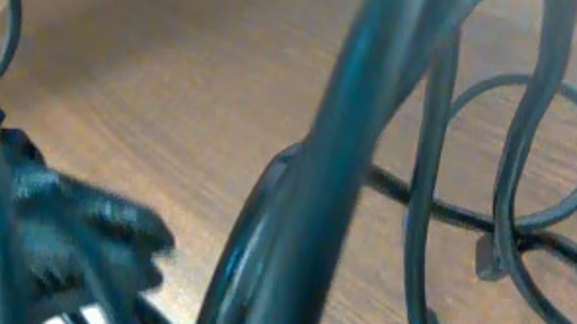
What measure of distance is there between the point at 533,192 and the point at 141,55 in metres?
0.440

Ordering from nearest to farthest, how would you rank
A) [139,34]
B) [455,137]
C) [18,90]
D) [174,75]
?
1. [455,137]
2. [174,75]
3. [139,34]
4. [18,90]

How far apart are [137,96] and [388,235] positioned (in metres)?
0.332

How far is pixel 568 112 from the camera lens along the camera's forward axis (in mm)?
468

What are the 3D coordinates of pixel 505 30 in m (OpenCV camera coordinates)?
(0.168, -0.104, 0.518)

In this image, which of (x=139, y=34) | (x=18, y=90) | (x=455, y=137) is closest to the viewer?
(x=455, y=137)

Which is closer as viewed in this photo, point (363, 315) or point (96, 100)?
point (363, 315)

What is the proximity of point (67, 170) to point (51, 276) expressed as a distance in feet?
1.848

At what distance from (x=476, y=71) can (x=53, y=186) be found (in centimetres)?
43.1

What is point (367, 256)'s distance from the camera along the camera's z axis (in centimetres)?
48.2

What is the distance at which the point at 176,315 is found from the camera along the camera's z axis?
0.530m

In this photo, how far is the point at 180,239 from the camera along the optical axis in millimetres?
564

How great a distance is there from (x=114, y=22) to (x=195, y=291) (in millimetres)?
386

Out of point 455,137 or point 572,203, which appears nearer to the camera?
point 572,203

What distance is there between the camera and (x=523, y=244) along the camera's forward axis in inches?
17.23

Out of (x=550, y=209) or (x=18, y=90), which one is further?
(x=18, y=90)

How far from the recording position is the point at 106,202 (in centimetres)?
13.6

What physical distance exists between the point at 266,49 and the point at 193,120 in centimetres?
9.9

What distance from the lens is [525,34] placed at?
0.509m

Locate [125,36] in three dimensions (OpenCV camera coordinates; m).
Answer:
(-0.195, -0.150, 0.735)

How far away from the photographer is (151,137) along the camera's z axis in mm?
639

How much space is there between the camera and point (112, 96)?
695 mm

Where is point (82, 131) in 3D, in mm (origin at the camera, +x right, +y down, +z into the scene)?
(-232, -34, 690)
